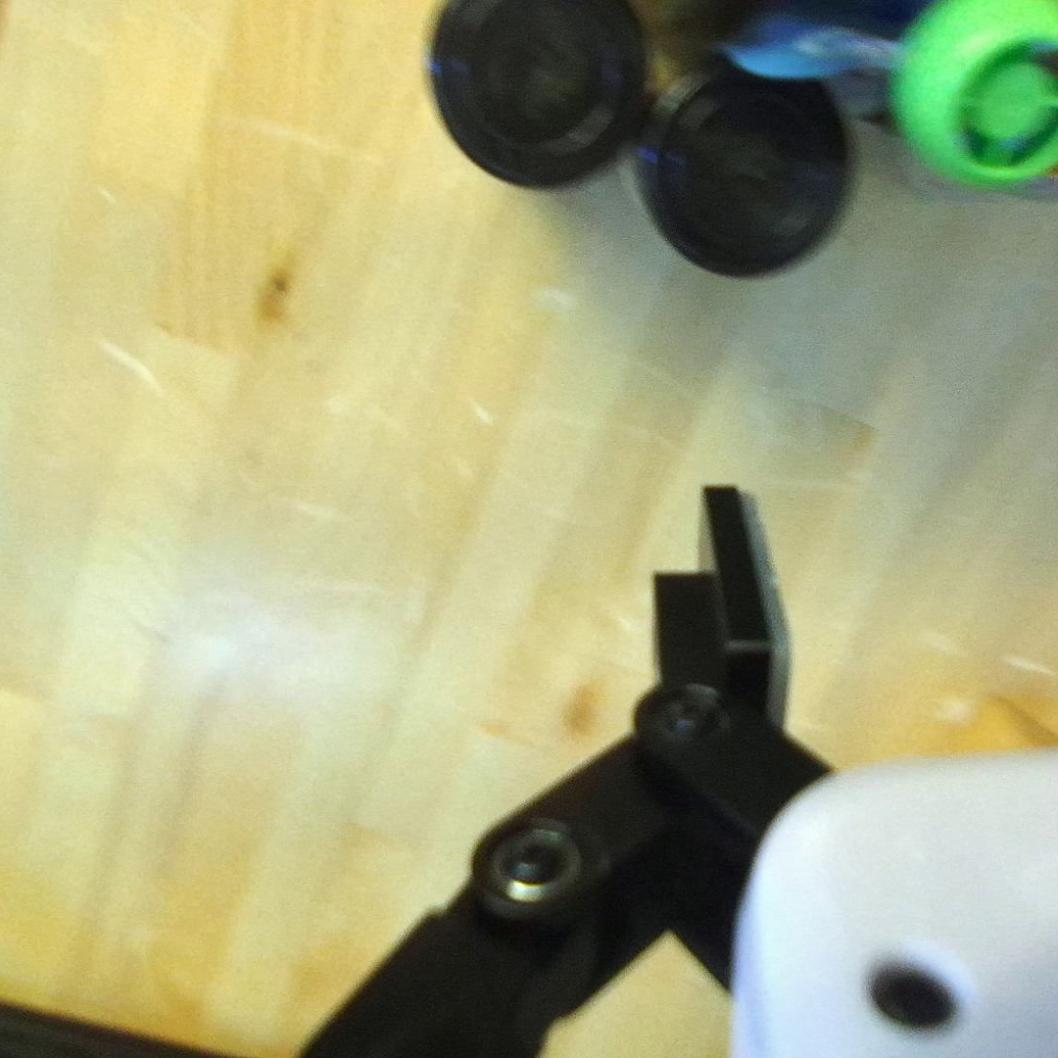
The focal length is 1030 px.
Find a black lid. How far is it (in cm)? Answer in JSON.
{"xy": [539, 60], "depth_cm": 20.1}
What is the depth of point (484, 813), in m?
0.388
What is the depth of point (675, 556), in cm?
35.8
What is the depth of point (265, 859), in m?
0.388
